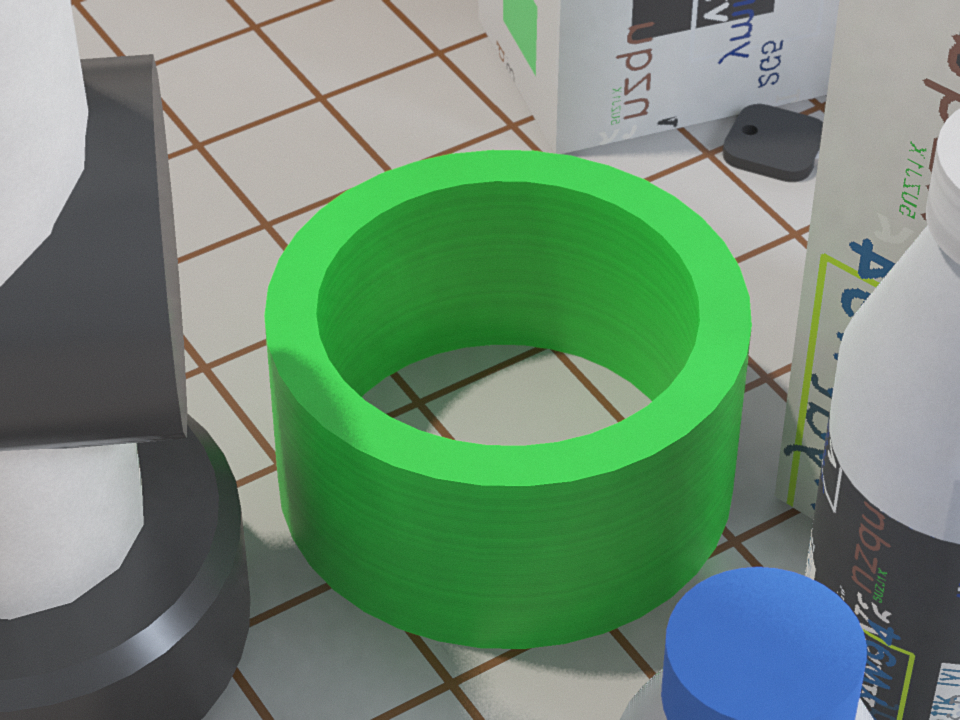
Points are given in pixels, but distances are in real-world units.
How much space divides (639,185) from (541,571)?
9.0cm

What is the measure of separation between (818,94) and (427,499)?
0.20m

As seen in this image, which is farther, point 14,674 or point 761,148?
point 761,148

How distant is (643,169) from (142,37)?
13.6cm

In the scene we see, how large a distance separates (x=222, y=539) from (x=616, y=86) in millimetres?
177

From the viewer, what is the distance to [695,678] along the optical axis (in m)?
0.36

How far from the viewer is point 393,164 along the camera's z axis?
0.59 m

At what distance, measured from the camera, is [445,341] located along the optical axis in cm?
53.8

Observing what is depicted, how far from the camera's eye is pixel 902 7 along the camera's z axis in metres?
0.41

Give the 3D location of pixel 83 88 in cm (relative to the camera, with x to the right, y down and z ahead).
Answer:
(-6.3, -4.3, 38.6)

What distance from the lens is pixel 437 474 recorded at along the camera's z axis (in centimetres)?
44.9

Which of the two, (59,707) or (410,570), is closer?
(59,707)

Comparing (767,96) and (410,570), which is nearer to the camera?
(410,570)

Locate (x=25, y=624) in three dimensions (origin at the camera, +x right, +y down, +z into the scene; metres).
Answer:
(-0.082, 0.048, 0.440)

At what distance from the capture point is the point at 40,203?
0.38 meters

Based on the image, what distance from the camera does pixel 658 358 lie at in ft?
1.70

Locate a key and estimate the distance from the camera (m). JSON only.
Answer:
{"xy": [774, 143], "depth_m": 0.586}

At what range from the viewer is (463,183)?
19.97 inches
